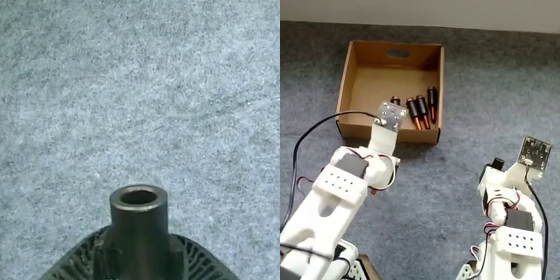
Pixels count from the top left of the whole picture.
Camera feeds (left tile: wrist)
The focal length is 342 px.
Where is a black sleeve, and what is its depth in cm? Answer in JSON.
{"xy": [140, 238], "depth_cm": 10.6}
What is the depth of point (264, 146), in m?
0.173
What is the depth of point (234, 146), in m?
0.175
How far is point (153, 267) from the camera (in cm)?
11.1
